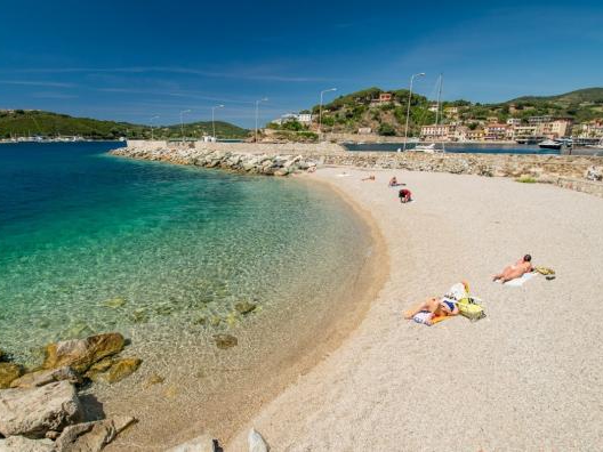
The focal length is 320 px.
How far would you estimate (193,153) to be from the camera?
197ft

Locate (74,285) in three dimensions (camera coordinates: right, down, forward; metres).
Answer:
(-8.17, 2.16, 10.92)

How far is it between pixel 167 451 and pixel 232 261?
8.66 metres

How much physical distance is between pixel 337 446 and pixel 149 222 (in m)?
18.2

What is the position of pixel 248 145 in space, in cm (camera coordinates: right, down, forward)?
(-1078, -1609, 6311)

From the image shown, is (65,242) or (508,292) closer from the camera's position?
(508,292)

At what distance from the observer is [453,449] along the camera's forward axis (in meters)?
4.76

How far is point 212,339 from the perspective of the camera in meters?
8.25

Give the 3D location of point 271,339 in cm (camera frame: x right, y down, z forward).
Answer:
(-82, 298, 832)

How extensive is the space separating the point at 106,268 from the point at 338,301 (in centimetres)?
930

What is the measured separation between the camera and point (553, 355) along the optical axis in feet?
22.0

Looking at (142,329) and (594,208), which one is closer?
(142,329)

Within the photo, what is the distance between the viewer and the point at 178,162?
199ft

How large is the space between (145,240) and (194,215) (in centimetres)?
561

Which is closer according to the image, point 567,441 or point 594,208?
point 567,441

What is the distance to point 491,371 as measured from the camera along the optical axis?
20.7ft

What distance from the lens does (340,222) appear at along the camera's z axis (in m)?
19.1

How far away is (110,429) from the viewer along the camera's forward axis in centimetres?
534

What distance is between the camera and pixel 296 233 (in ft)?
55.2

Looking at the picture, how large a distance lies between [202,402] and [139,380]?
165cm

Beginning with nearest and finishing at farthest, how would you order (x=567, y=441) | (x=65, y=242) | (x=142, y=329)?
(x=567, y=441) < (x=142, y=329) < (x=65, y=242)

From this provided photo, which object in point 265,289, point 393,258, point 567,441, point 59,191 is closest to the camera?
point 567,441

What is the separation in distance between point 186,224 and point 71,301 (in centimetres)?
957
